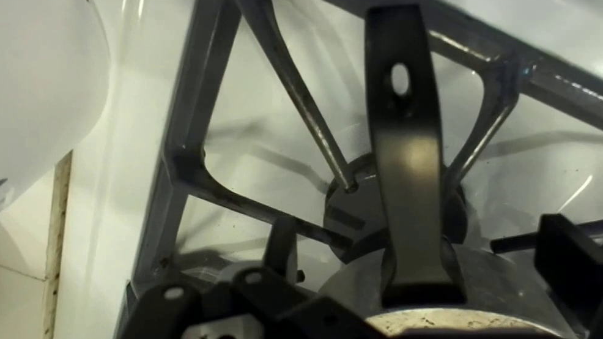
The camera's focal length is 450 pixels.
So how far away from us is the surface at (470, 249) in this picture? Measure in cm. Approximately 20.9 centimetres
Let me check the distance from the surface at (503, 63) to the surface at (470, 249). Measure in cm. Approximately 8.7 centimetres
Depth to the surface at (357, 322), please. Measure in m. Approximately 0.089 metres
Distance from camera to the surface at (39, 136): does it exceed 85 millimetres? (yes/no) Yes
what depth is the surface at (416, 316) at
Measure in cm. Approximately 16.3 centimetres
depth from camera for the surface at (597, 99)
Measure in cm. Approximately 18.6 centimetres
